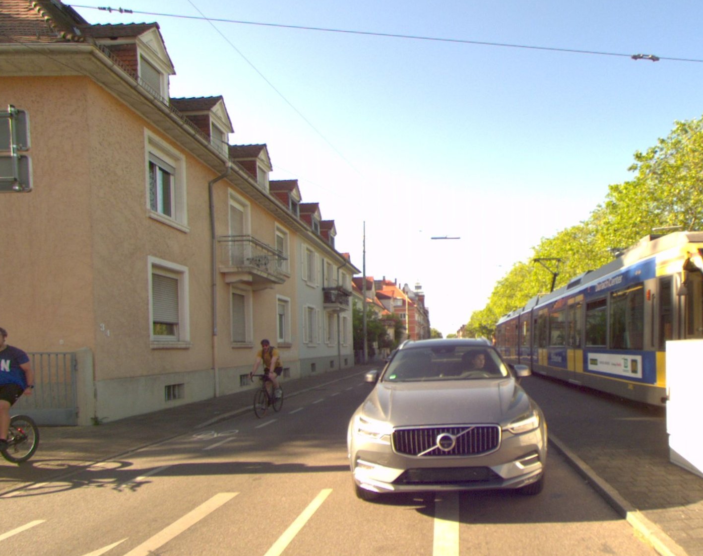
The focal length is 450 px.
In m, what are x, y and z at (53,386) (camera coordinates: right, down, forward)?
(-5.78, 2.28, 10.24)

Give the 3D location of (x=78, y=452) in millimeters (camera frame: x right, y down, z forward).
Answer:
(-4484, 3008, 8371)

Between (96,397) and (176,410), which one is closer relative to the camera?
(96,397)

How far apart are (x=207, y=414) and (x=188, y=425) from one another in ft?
4.61

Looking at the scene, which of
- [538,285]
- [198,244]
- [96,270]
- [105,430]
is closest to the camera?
[105,430]

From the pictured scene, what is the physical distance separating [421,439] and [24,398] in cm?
619

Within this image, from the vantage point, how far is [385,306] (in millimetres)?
77692

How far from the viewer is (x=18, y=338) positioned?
10737 millimetres

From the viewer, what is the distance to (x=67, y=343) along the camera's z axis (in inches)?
416

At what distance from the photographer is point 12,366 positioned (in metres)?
7.19

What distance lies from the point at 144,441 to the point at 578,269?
4097cm

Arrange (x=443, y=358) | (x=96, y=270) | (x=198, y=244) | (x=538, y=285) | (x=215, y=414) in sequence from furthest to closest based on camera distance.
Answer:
(x=538, y=285)
(x=198, y=244)
(x=215, y=414)
(x=96, y=270)
(x=443, y=358)

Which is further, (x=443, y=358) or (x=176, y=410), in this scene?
(x=176, y=410)

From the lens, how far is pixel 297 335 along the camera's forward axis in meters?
22.7

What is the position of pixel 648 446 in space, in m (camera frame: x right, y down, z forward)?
(4.26, 2.37, 5.50)

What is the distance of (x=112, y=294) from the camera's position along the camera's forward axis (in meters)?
11.2

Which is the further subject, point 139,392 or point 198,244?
point 198,244

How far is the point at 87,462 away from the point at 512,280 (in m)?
73.3

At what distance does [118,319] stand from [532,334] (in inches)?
574

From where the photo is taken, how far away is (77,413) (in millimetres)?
9989

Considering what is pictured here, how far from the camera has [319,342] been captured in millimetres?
25997

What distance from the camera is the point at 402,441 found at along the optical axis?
365 cm

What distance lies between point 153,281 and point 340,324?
18886mm
